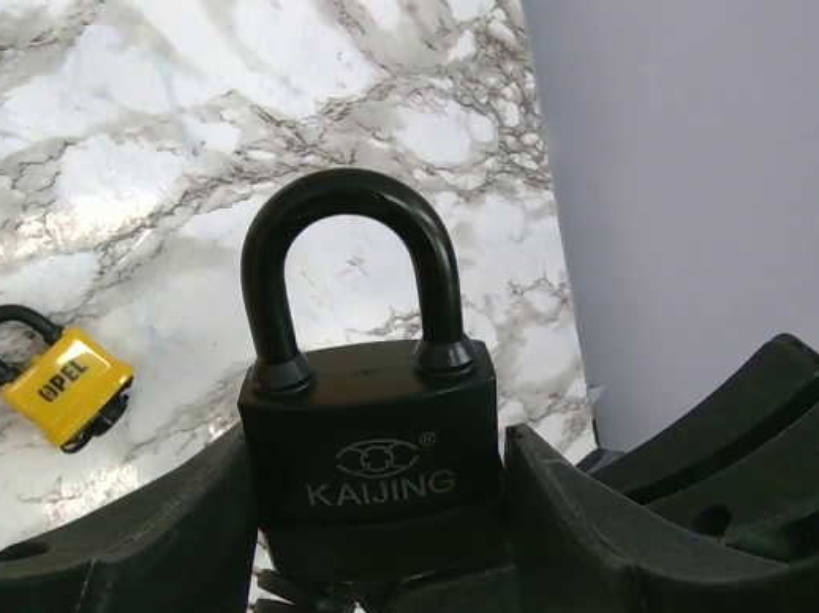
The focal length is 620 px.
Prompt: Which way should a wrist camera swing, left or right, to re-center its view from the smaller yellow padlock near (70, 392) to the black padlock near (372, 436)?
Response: right

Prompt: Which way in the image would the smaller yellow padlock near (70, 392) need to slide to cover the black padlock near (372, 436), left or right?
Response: right

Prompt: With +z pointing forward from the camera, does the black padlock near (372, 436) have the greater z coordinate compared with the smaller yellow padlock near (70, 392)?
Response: no

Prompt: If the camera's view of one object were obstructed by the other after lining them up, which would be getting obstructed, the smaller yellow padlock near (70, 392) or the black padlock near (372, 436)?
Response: the smaller yellow padlock

